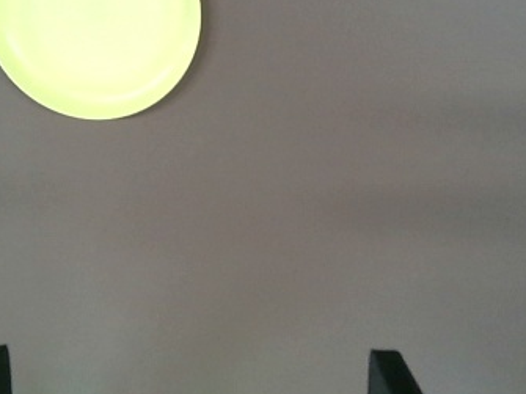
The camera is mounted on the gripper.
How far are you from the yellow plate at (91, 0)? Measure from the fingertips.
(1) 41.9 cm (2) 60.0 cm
(1)
